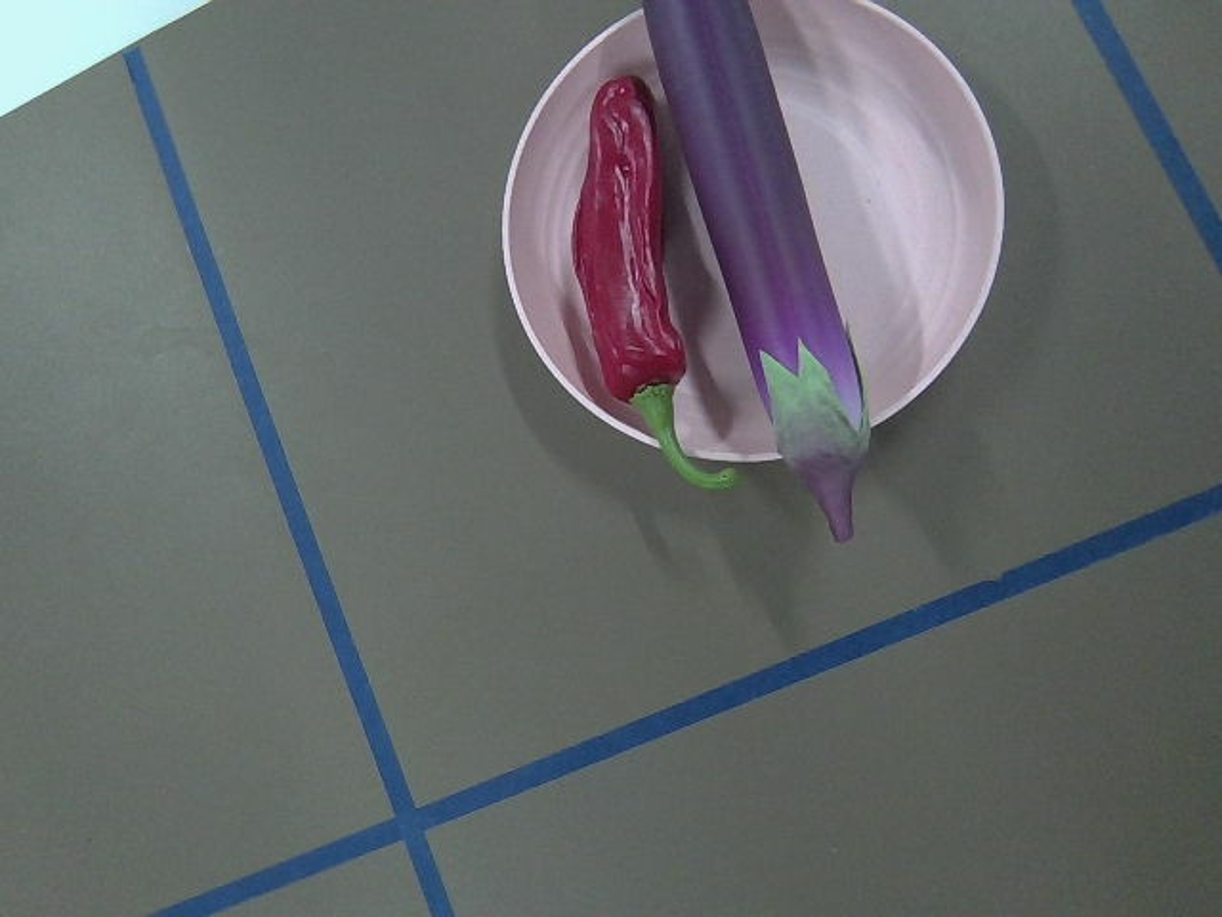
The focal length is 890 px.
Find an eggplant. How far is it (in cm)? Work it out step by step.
Position in the image: (745, 213)
Edge pixels: (724, 277), (817, 249)
Size in the image = sqrt((817 - 724)**2 + (277 - 249)**2) = 97 px
Real size ~ 3.6 cm
Depth = focal length * real size / size in the image = 890 * 3.6 / 97 = 33.0 cm
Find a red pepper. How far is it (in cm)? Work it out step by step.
Position in the image: (627, 251)
Edge pixels: (594, 100), (677, 473)
Size in the image = sqrt((677 - 594)**2 + (473 - 100)**2) = 382 px
Real size ~ 15.9 cm
Depth = focal length * real size / size in the image = 890 * 15.9 / 382 = 37.0 cm
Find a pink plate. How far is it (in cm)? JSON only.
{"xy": [917, 213], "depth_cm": 36.7}
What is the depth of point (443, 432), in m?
0.402
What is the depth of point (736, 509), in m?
0.377
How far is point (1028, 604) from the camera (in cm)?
35.4
